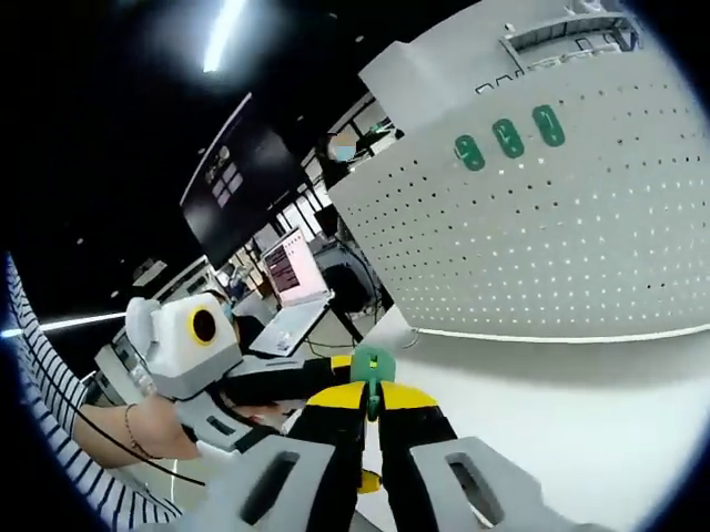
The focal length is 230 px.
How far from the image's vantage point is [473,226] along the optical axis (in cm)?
28.8

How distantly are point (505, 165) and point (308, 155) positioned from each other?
5.219 m

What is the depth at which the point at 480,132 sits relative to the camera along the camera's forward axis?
204 millimetres

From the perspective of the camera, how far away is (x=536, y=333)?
304 mm

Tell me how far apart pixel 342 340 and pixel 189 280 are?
186.88 inches

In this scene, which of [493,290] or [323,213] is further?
[323,213]

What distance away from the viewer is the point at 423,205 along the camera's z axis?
323 mm

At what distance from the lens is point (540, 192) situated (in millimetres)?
197

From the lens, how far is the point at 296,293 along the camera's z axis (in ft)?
2.740

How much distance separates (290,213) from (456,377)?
216.08 inches

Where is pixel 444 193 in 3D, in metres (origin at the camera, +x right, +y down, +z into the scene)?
(0.099, -0.104, 0.287)

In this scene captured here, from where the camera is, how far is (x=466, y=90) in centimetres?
179.1

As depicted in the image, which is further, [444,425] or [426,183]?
[426,183]

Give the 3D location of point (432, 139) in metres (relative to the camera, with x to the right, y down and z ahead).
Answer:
(0.077, -0.164, 0.248)

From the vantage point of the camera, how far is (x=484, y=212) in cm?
26.4

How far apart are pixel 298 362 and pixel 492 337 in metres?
0.354

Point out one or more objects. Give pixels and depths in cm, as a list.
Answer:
- hook assembly [372, 366]: 12.2 cm

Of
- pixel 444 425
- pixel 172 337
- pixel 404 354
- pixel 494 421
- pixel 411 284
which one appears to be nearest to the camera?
pixel 444 425
